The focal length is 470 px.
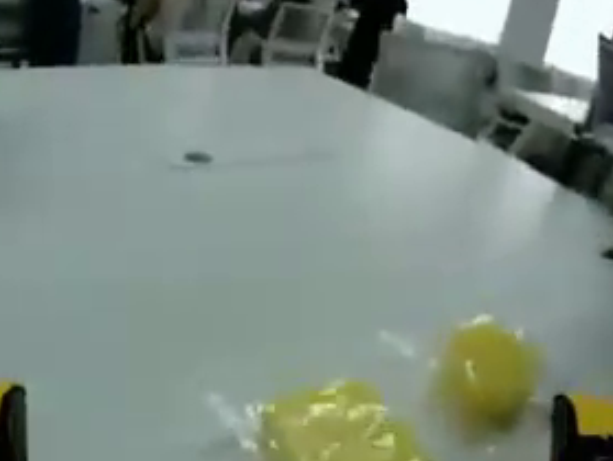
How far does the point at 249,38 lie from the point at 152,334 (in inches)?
140.47

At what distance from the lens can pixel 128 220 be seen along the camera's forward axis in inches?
18.02

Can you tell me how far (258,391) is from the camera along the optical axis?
1.017ft

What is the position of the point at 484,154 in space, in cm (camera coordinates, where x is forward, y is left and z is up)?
(95.5, -38.9, 15.7)

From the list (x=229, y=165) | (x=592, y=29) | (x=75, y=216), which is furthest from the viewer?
(x=592, y=29)

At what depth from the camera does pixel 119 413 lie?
0.264 m

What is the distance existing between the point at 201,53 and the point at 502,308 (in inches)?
114.31

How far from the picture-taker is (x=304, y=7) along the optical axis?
9.764 feet

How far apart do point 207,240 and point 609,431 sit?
419 millimetres

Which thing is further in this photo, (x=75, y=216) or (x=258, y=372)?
(x=75, y=216)

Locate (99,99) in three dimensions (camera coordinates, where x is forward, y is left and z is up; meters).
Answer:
(0.766, 0.377, 0.231)

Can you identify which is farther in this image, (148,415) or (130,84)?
(130,84)

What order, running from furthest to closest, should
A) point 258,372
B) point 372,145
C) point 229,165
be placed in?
1. point 372,145
2. point 229,165
3. point 258,372

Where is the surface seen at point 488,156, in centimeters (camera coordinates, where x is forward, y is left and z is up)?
(94.8, -39.6, 15.1)

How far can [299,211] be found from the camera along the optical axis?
555 millimetres

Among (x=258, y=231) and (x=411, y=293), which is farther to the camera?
(x=258, y=231)

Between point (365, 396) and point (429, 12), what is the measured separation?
19.041 ft

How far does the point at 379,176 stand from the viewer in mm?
712

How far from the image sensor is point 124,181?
1.722 ft

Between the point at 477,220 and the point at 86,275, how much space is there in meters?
0.514

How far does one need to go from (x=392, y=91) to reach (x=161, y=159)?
1250 mm

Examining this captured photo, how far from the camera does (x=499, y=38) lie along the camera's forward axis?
4623 millimetres

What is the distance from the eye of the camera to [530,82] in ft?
12.212
